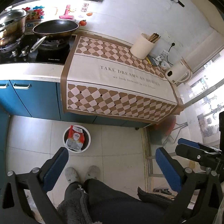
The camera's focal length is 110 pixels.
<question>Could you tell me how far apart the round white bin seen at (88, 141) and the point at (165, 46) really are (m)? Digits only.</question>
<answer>1.180</answer>
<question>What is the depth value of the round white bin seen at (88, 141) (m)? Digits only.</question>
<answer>0.895</answer>
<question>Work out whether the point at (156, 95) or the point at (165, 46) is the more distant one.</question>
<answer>point at (165, 46)</answer>
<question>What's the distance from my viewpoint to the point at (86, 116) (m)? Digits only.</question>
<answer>0.943</answer>
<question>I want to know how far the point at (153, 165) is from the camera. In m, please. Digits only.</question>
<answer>1.255</answer>
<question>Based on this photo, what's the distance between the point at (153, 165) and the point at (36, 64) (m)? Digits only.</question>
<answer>1.635</answer>
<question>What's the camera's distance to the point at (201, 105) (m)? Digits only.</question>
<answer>0.746</answer>
